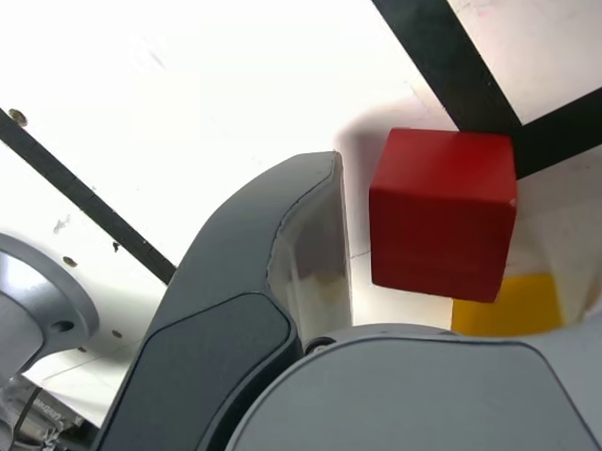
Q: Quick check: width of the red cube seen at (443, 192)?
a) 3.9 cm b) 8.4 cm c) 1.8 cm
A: a)
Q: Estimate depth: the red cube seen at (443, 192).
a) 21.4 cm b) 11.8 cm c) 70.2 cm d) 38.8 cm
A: b)
